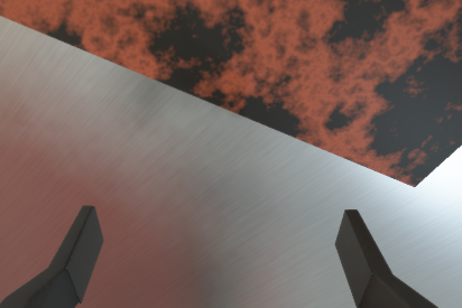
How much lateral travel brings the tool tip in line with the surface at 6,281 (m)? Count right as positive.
-0.146
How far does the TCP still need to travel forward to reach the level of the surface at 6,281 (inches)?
1.6
